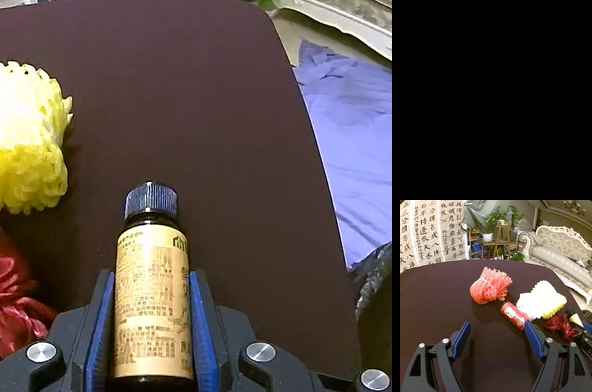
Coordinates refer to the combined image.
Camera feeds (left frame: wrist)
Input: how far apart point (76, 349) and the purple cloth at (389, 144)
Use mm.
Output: 1215 millimeters
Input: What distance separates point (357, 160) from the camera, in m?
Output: 1.040 meters
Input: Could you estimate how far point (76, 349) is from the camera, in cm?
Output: 7.9 centimeters
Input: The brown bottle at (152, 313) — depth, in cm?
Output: 10.0 centimeters
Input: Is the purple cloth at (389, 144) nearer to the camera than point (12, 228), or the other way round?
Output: Point (12, 228)
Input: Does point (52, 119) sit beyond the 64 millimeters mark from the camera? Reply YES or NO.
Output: YES
